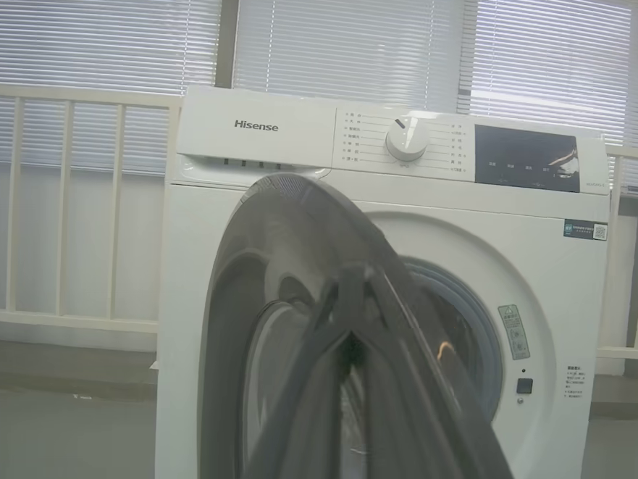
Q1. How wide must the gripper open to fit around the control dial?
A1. 2.2 inches

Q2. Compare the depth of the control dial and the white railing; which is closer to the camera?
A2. the control dial

